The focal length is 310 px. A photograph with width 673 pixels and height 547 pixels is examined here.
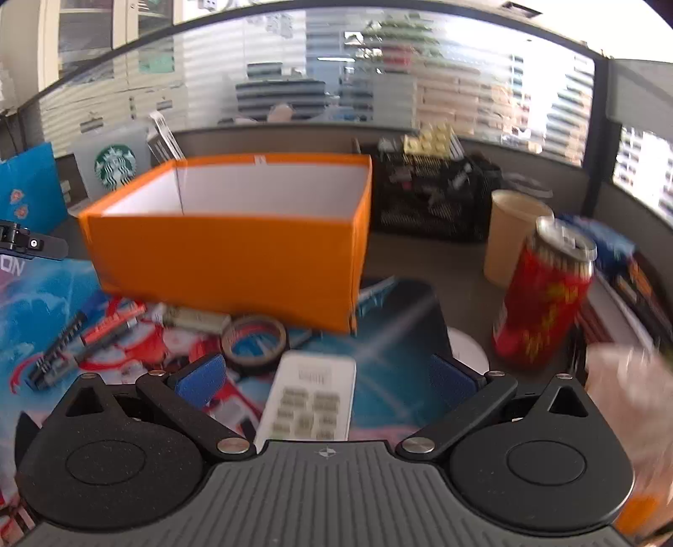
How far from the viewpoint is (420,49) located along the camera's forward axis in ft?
1.186

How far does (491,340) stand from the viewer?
255 mm

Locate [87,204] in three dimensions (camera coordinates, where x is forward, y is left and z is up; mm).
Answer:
(590, 577, 183)

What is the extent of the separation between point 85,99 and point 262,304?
2.405 feet

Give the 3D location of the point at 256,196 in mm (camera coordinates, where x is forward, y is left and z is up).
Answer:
(418, 94, 115)

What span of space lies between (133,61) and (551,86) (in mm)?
770

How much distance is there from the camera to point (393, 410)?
0.668 ft

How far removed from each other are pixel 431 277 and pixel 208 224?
9.44 inches

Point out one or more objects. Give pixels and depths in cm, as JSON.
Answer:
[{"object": "tall red drink can", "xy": [543, 294], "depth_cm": 18.5}, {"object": "orange cardboard box", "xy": [236, 257], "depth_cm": 23.7}, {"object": "white remote control", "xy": [308, 400], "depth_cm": 19.3}, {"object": "brown tape roll", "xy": [254, 339], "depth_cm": 26.2}]

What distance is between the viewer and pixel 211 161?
1.300ft

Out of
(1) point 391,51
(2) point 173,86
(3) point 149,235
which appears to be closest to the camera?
(3) point 149,235

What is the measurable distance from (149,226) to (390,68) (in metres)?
0.402

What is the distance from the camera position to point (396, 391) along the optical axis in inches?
8.51

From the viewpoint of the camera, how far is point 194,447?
0.052 meters

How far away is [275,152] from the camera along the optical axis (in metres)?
0.500

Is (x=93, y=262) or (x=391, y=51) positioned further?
(x=391, y=51)

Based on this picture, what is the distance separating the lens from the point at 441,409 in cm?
20.1
